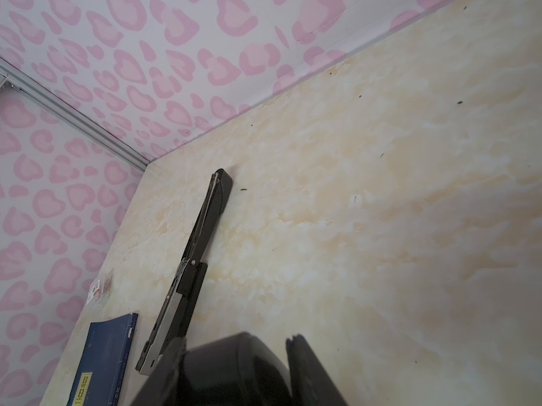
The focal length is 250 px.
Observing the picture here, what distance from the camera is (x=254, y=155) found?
403 millimetres

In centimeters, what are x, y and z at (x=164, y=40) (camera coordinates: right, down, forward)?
(-19.2, -27.1, 43.3)

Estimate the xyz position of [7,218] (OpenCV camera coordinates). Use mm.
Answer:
(-639, 35, 527)

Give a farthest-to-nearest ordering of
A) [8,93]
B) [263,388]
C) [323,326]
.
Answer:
[8,93] → [323,326] → [263,388]

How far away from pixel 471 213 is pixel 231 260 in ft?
0.79

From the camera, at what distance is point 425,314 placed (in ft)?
0.62

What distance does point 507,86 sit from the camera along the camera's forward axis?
0.753ft

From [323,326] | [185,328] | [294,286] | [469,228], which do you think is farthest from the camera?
[185,328]

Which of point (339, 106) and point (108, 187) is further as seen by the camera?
point (108, 187)

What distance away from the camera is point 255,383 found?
0.07m

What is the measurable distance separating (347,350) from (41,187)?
777mm

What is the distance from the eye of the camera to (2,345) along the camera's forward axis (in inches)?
19.52

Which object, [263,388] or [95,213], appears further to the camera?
[95,213]

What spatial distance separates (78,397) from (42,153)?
0.56 meters

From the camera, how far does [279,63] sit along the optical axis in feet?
1.44

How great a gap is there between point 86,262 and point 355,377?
0.74m

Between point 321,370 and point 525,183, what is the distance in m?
0.20

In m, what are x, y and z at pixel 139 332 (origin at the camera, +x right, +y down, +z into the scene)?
(-0.213, 0.195, 0.377)

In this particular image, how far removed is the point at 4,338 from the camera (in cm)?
50.1

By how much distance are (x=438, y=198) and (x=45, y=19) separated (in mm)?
680

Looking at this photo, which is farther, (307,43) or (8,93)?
(8,93)

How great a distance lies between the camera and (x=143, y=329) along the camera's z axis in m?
0.37

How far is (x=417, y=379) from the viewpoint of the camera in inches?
6.88
